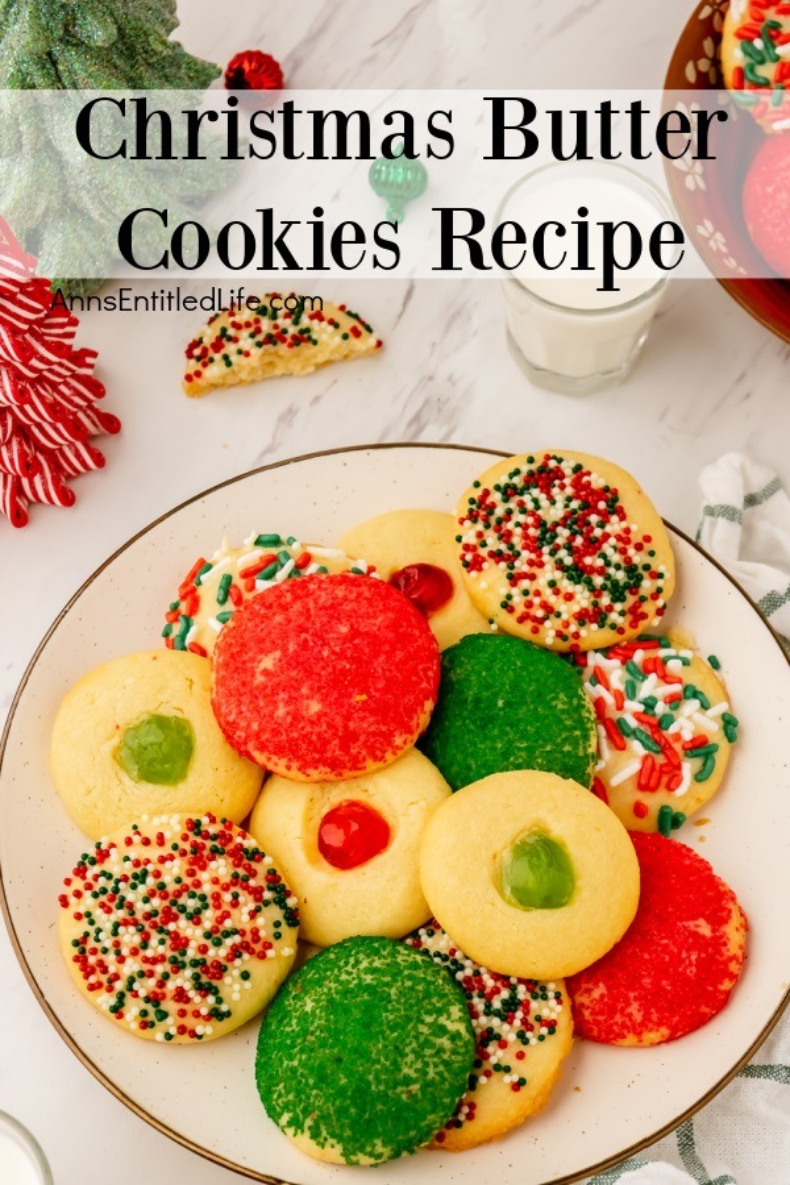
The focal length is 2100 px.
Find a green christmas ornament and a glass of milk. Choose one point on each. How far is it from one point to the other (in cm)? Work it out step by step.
Green christmas ornament: at (398, 182), depth ~ 68.7 cm
Glass of milk: at (570, 298), depth ~ 64.5 cm
Offset in the image plane ~ 6.9 cm
Depth offset = 68.7 - 64.5 = 4.2 cm
Distance = sqrt(offset in the image plane**2 + depth offset**2) = sqrt(6.9**2 + 4.2**2) = 8.1 cm
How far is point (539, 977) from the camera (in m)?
0.543
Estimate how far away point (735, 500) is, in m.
0.649
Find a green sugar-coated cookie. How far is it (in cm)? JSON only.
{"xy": [364, 1051], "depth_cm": 52.5}
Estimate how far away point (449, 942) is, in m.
0.556
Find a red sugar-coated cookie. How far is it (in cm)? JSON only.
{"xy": [325, 676], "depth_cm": 56.2}
